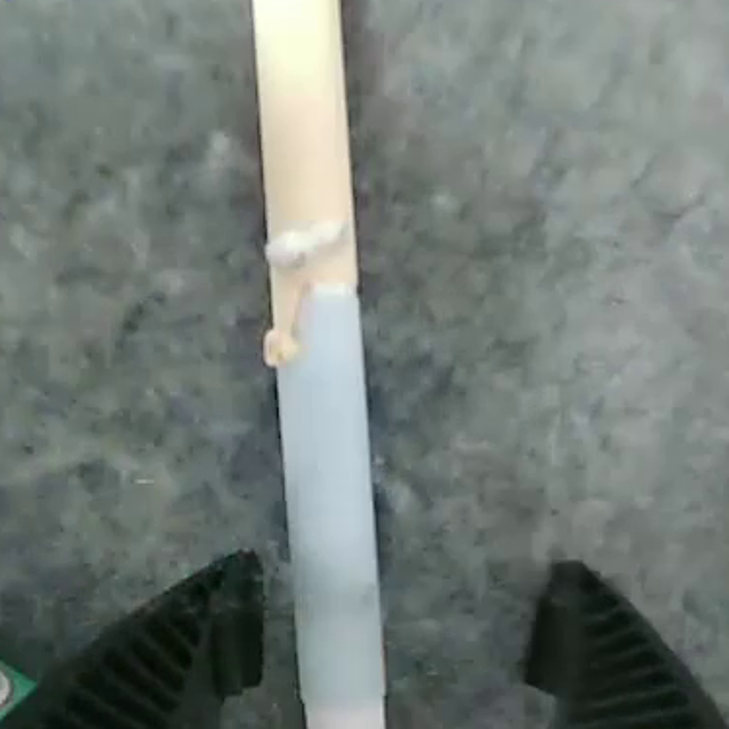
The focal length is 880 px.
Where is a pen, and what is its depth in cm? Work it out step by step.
Pixel: (328, 460)
Edge pixels: (278, 389), (365, 383)
Apparent span = √((365 - 278)² + (389 - 383)²) = 87 px
Real span ≈ 1.3 cm
Distance from the camera = focal length · real span / apparent span = 880 · 1.3 / 87 = 13.1 cm
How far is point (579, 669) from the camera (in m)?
0.104
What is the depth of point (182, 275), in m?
0.138
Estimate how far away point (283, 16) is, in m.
0.130
